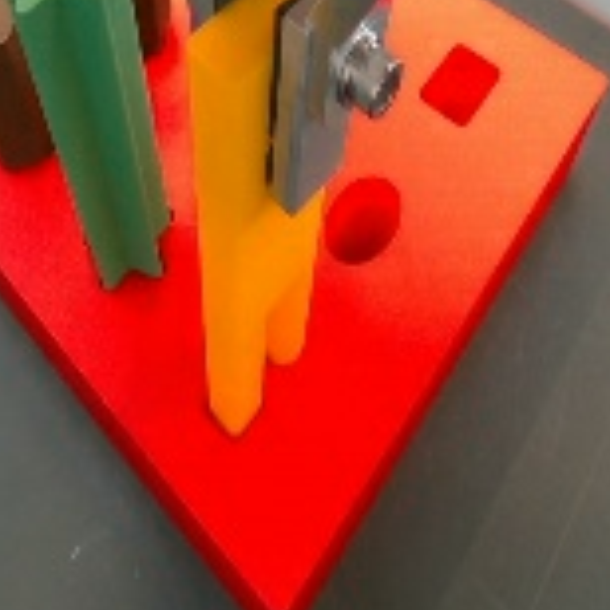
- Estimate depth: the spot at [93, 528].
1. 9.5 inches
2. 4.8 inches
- 1
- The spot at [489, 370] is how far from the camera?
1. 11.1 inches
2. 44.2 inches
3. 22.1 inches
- 1
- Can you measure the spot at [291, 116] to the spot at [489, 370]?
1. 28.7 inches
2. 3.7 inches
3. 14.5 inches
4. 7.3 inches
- 4
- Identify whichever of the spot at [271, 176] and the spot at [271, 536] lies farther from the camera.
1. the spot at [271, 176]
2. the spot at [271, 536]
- 2
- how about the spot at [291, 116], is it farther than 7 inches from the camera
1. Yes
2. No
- 2
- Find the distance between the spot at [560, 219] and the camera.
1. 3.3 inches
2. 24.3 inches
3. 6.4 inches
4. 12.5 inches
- 4
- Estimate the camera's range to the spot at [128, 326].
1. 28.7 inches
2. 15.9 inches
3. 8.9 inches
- 3
